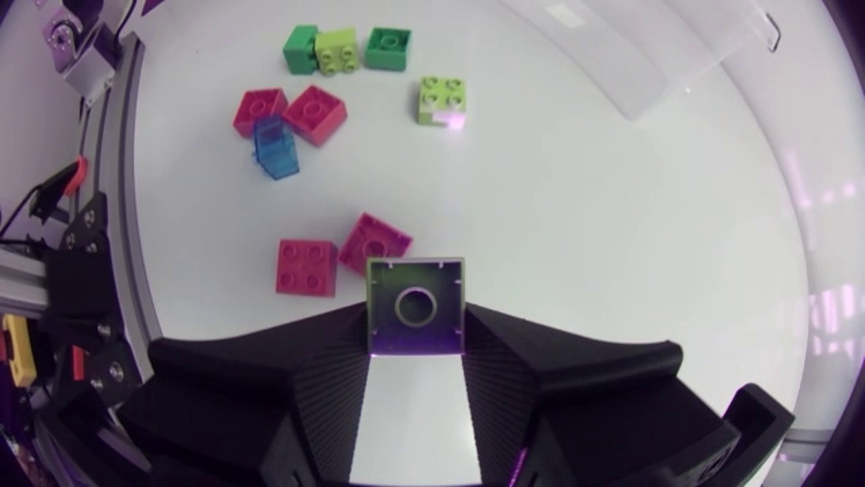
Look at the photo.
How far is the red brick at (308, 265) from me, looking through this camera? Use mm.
The camera sees the red brick at (308, 265) at a depth of 163 mm.
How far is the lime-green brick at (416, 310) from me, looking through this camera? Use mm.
The camera sees the lime-green brick at (416, 310) at a depth of 95 mm.
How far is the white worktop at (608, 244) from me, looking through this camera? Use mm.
The camera sees the white worktop at (608, 244) at a depth of 194 mm.
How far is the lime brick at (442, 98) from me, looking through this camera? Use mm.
The camera sees the lime brick at (442, 98) at a depth of 193 mm.
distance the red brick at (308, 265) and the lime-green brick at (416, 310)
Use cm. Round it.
The distance of the red brick at (308, 265) from the lime-green brick at (416, 310) is about 9 cm.
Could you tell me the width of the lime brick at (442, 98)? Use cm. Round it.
Side to side, the width of the lime brick at (442, 98) is about 3 cm.
